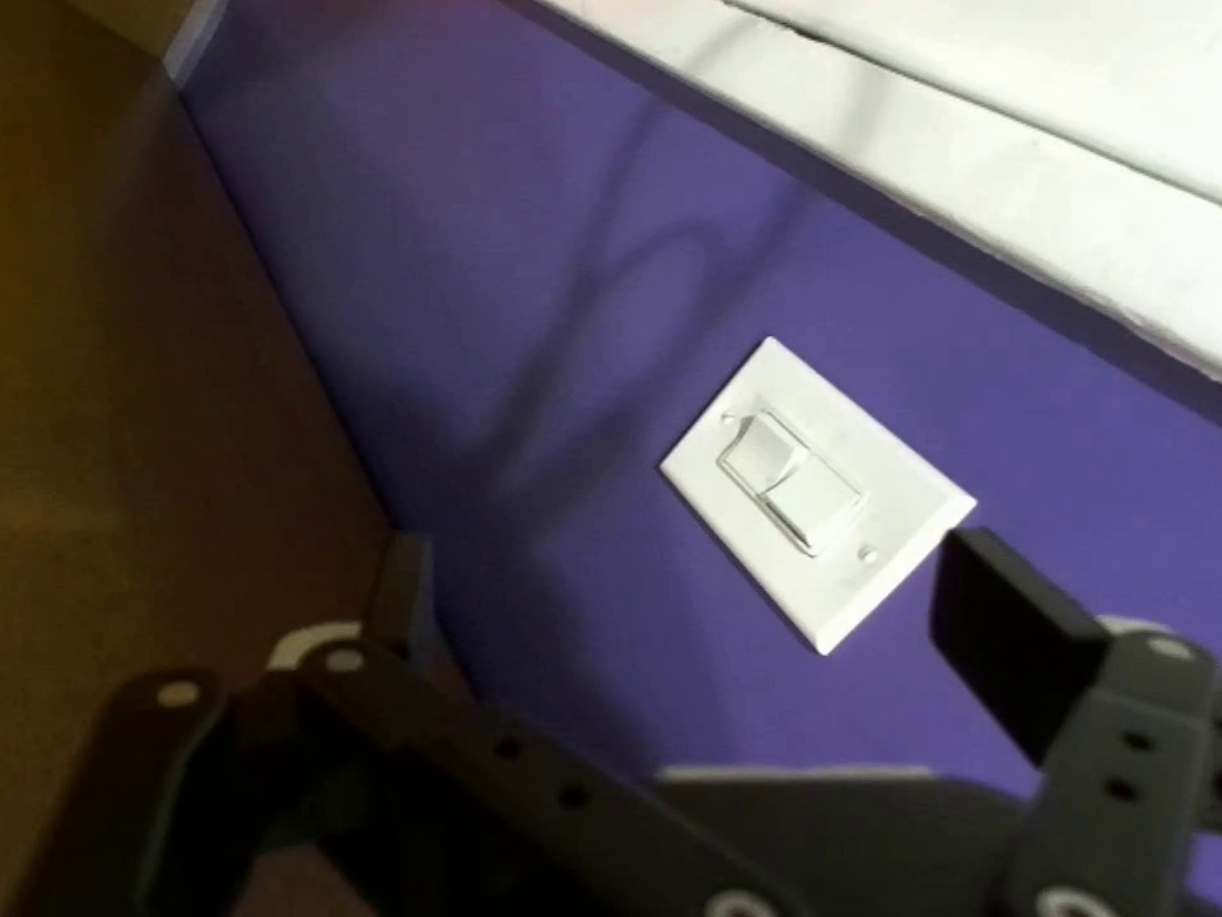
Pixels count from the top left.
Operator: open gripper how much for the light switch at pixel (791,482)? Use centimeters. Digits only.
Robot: 3.1
